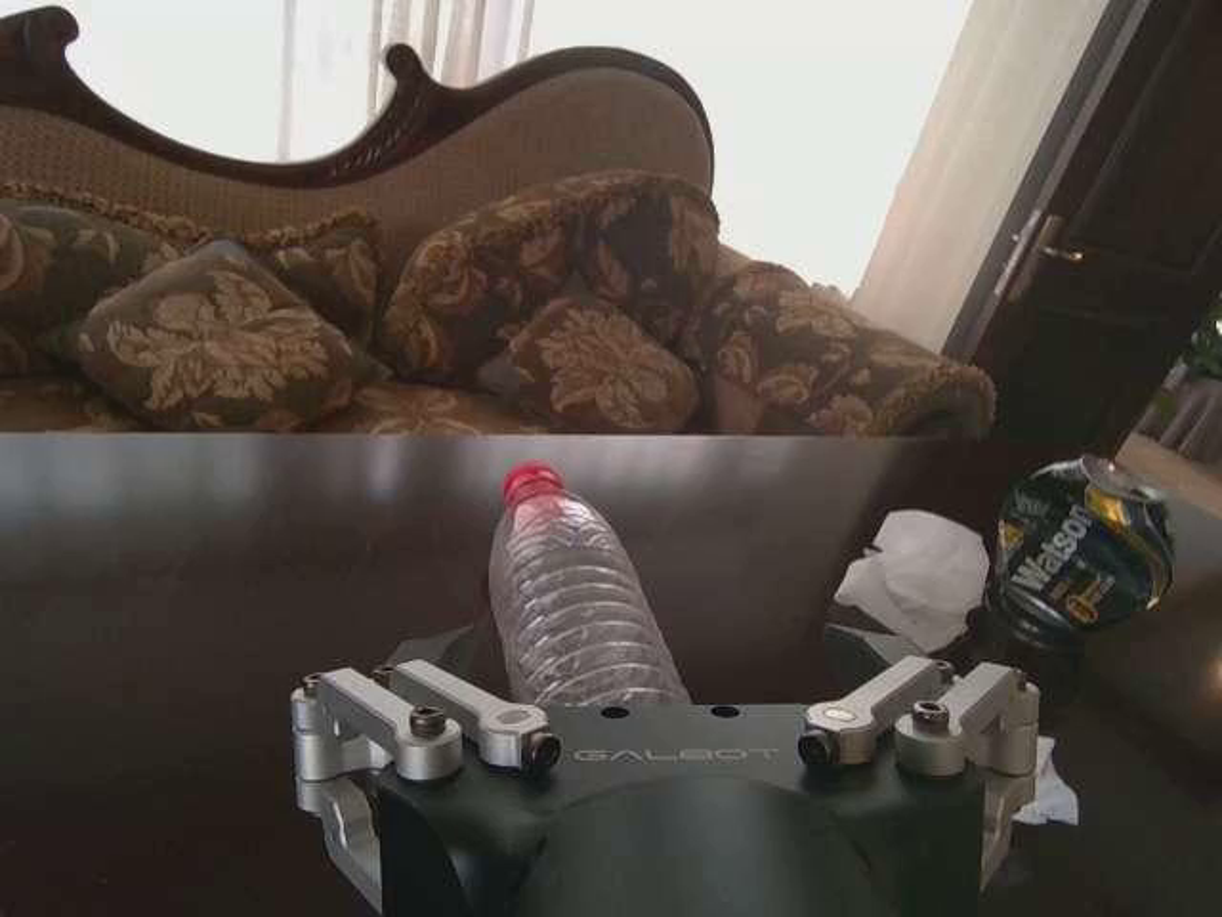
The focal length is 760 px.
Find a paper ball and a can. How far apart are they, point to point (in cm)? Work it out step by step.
Paper ball: pixel (921, 574), depth ≈ 43.3 cm
Can: pixel (1079, 545), depth ≈ 46.7 cm
Offset across the image ≈ 11.4 cm
Depth offset = 46.7 - 43.3 = 3.4 cm
Distance = sqrt(offset across the image^2 + depth offset^2) = sqrt(11.4^2 + 3.4^2) = 11.9 cm
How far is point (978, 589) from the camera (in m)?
0.425
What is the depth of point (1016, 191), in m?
2.015
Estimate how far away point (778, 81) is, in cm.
249.5
